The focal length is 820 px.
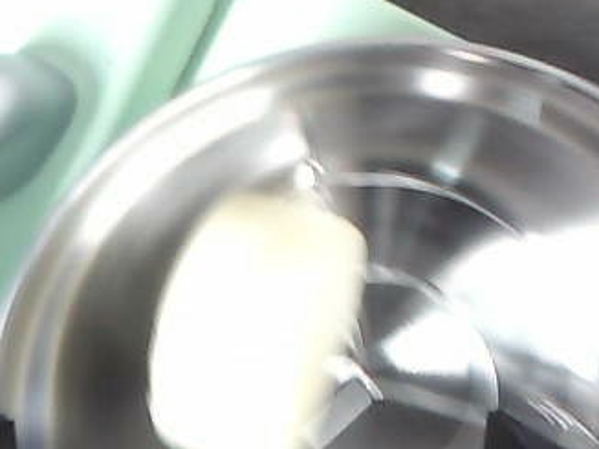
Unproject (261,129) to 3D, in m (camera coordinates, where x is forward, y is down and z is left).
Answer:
(0.163, -0.019, 0.008)

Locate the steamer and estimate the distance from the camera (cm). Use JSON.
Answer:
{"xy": [381, 376], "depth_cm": 20.3}

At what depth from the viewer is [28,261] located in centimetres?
15.6

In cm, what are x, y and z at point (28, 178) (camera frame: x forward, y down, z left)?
(20.6, -1.2, 6.9)

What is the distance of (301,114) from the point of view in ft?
0.537

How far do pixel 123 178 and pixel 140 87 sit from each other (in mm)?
60

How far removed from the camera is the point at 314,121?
0.167 m

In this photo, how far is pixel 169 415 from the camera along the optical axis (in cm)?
18.2

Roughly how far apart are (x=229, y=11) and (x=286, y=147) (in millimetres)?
74

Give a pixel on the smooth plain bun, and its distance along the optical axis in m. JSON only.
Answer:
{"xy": [253, 328], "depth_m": 0.175}

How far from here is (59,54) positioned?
0.205m

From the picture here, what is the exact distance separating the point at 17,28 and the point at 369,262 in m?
0.106

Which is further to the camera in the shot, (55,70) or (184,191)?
(55,70)

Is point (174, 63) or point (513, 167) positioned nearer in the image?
point (513, 167)

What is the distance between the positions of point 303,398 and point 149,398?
0.113 ft

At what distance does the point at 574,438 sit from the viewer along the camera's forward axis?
0.599 ft

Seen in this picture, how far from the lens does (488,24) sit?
0.957 feet

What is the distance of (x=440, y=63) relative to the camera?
6.04 inches

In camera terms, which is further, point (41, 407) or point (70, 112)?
point (70, 112)
